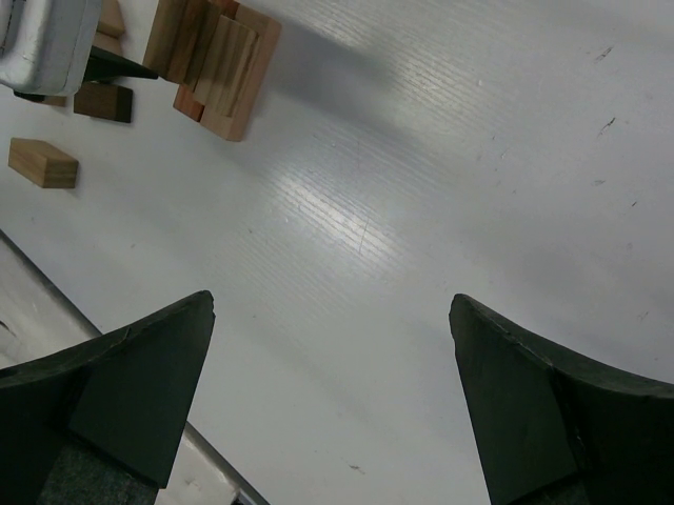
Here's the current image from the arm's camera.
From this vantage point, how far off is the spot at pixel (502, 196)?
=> around 0.240 m
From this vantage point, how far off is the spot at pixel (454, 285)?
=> around 0.259 m
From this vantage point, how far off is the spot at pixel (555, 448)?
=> around 0.073 m
